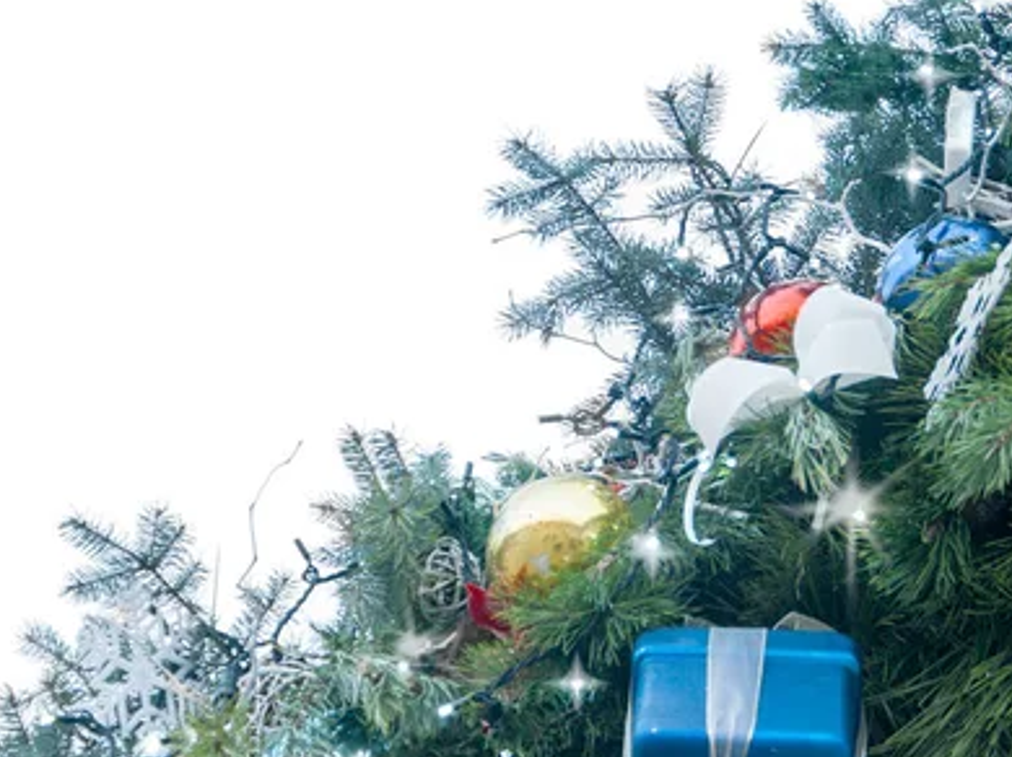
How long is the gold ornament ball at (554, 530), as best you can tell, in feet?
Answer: 0.4
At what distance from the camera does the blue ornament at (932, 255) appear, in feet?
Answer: 6.0
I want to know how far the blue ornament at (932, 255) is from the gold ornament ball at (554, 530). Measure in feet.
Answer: 1.3
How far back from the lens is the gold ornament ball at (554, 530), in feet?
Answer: 6.1
